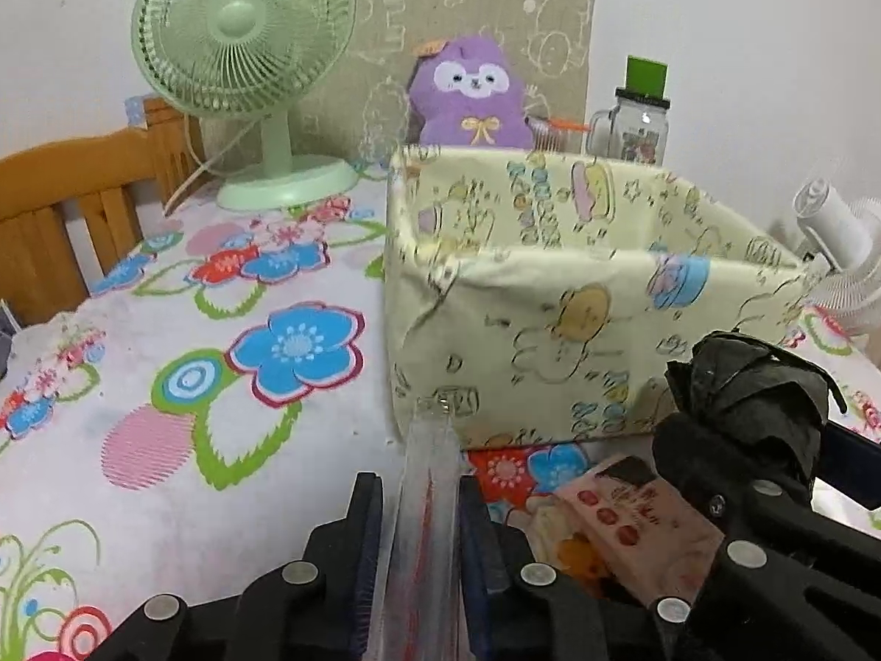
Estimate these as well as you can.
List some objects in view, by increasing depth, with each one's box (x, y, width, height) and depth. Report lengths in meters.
1. pink packet: [555, 455, 168, 151]; 0.130 m
2. yellow fabric storage box: [385, 147, 439, 300]; 0.141 m
3. glass jar: [607, 88, 63, 78]; 0.440 m
4. purple plush toy: [409, 35, 124, 114]; 0.449 m

